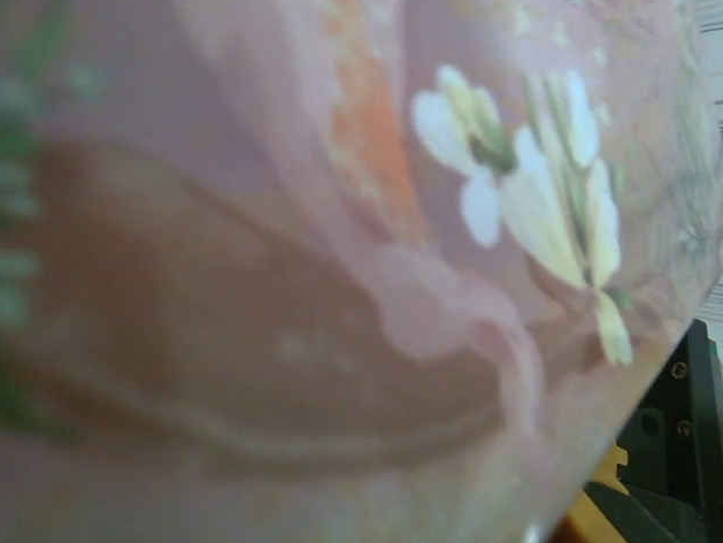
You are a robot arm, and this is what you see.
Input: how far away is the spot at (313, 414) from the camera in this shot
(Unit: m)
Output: 0.059 m or so.
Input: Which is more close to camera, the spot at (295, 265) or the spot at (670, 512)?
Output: Pretty sure it's the spot at (295, 265).
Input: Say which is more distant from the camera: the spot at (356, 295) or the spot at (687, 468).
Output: The spot at (687, 468) is more distant.
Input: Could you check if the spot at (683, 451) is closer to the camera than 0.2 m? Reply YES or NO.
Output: YES
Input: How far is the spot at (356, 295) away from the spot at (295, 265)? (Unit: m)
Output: I get 0.010 m.
